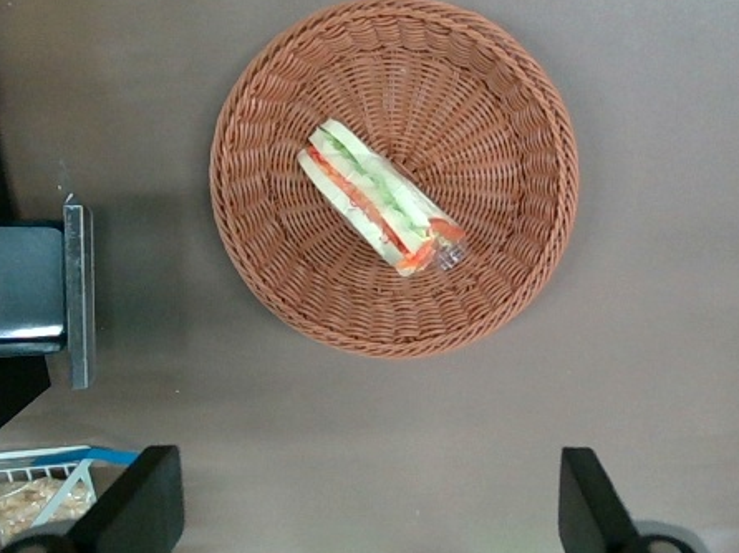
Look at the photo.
Prompt: Find the depth of point (232, 192). Use mm.
Response: 529 mm

Prompt: Determine whether point (602, 182) is positioned farther from the camera than point (86, 451). Yes or no?
Response: No

Prompt: Need depth of point (234, 552) from the camera. Use mm.
Response: 713 mm

Prompt: distance between point (52, 388) and point (121, 164)? Use mm.
Response: 242 mm

Prompt: the depth at point (665, 328)? Use mm.
Response: 591 mm

Prompt: Find the real distance, not the image one, between point (86, 451) and point (602, 182). Use mm.
Response: 561 mm

Prompt: Tell me the distance between the camera and point (121, 164). Use mm.
Response: 578 mm

Prompt: depth from camera for point (52, 388)
Use mm.
Response: 659 mm

